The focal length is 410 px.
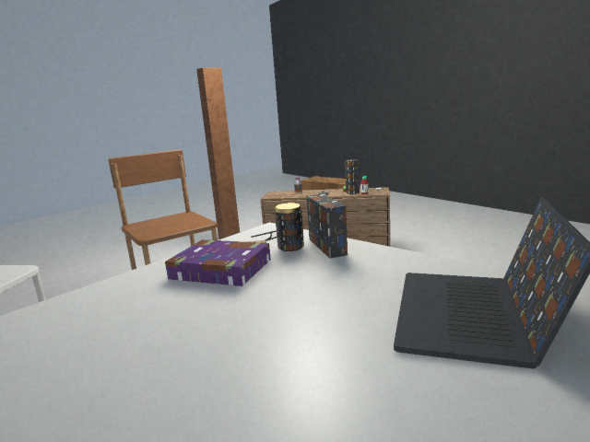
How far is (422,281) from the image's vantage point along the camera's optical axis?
101.1cm

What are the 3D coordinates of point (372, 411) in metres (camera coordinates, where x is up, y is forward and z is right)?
(-0.290, 0.618, 0.119)

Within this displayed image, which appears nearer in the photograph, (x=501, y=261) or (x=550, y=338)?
(x=550, y=338)

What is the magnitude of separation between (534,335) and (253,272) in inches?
27.22

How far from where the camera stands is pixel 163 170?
2428 millimetres

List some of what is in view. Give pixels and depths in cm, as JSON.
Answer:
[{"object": "box", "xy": [218, 261], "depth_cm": 111.9}, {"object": "laptop", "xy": [499, 306], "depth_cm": 86.6}, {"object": "jar", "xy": [289, 226], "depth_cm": 129.0}]

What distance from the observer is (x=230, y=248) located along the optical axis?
48.20 inches

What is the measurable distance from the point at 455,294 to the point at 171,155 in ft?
6.409

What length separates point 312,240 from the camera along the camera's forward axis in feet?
4.552

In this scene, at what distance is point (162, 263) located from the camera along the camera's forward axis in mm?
1295

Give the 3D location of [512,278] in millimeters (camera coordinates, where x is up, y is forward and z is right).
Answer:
(-132, 931, 497)

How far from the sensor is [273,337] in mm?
836

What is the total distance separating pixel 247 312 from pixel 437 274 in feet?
1.609

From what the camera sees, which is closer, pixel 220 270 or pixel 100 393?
pixel 100 393

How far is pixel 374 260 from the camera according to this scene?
3.929ft

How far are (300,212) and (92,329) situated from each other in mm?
668

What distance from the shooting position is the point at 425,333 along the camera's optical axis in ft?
2.583

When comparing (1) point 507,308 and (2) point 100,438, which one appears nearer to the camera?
(2) point 100,438
